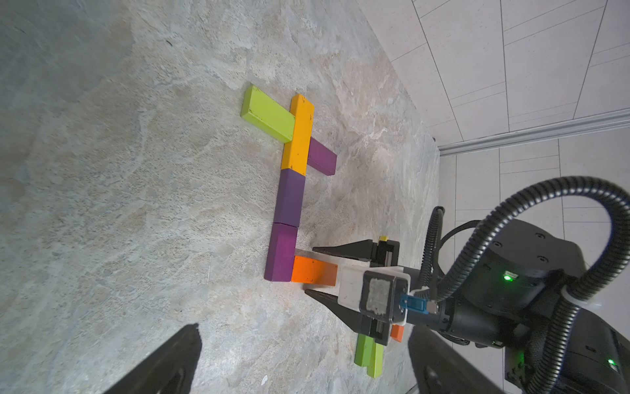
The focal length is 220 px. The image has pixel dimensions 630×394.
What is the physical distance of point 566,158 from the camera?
63.6cm

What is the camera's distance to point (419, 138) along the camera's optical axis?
0.647 metres

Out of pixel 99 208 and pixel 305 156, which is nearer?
pixel 99 208

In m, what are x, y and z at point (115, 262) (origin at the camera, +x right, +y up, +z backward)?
(-0.131, -0.035, -0.150)

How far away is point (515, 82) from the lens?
1.781ft

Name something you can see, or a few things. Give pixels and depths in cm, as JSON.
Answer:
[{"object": "purple block", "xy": [322, 157], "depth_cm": 29.7}, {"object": "lime block", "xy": [267, 113], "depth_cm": 23.2}, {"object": "yellow-orange block", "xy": [298, 131], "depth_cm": 26.4}]

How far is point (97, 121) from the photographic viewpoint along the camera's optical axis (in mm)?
146

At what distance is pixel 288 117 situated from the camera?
0.252 m

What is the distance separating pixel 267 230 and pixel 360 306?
0.391 feet

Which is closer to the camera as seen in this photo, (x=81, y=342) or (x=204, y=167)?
(x=81, y=342)

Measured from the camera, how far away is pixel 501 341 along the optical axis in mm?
225

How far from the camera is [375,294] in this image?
0.181 metres

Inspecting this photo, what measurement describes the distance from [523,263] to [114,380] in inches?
12.53

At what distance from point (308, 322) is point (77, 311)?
0.734 feet

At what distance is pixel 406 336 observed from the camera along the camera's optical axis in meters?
0.529

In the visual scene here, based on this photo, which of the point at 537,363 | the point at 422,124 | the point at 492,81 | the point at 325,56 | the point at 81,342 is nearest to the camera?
the point at 81,342

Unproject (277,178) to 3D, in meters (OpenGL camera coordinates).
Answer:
(-0.033, 0.031, -0.257)

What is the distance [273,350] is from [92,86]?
267mm
